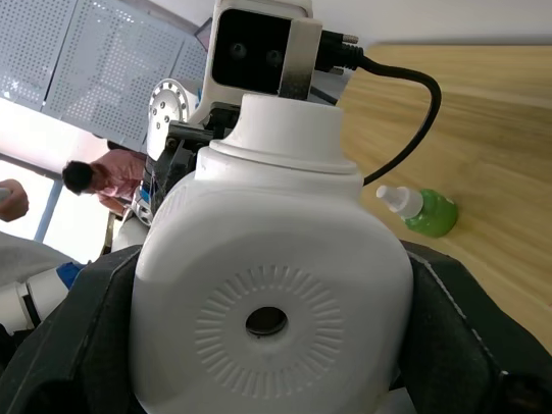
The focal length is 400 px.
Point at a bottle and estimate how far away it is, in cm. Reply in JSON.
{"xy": [428, 213], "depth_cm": 35.3}
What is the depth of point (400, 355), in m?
0.085
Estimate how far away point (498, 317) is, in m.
0.063
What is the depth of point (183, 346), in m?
0.080
